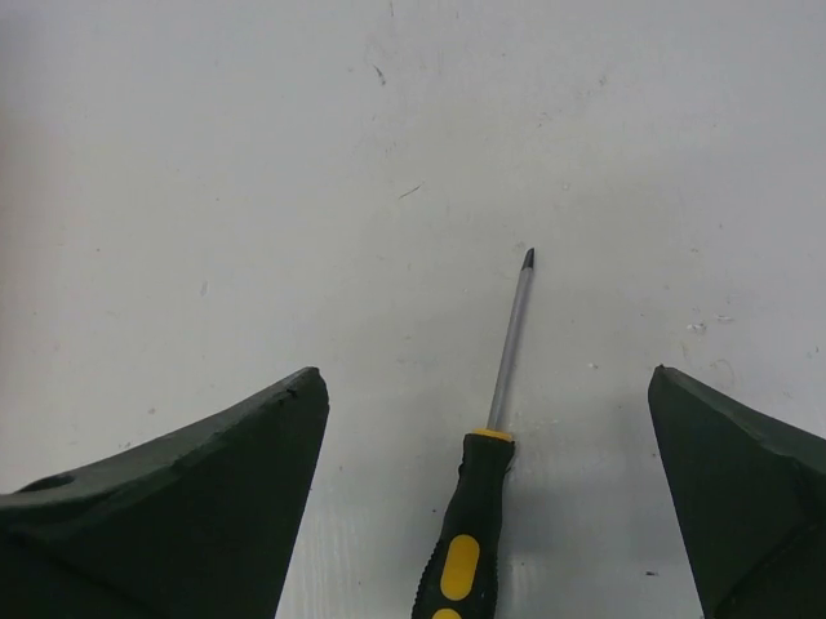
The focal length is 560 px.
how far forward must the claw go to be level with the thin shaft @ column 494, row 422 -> 1.7 centimetres
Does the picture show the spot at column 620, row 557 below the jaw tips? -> yes
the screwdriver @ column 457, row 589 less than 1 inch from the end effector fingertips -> no
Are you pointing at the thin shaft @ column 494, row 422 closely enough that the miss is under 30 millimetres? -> no
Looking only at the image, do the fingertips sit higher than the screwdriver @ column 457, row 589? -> yes
